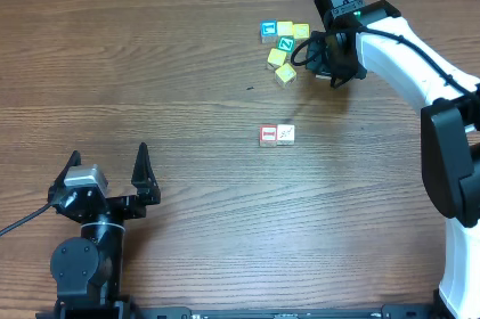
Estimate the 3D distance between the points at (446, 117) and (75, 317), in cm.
49.2
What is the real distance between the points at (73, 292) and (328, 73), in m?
0.511
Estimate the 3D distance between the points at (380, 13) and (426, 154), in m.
0.220
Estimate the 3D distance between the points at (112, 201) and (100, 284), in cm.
11.2
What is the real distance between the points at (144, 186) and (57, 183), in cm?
12.5
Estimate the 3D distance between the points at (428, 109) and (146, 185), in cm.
38.0
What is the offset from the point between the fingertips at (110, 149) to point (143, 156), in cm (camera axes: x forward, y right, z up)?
-1.2, 5.1, -0.9
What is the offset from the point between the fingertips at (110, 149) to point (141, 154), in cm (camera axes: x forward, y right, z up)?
-2.3, 5.2, -0.5
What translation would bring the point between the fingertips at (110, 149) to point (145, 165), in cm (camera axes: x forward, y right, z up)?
-1.4, 5.5, -2.2
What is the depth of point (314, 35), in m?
0.863
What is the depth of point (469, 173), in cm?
51.3
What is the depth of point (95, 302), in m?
0.629
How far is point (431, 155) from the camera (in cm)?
53.2
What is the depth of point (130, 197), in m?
0.697
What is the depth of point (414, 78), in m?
0.567
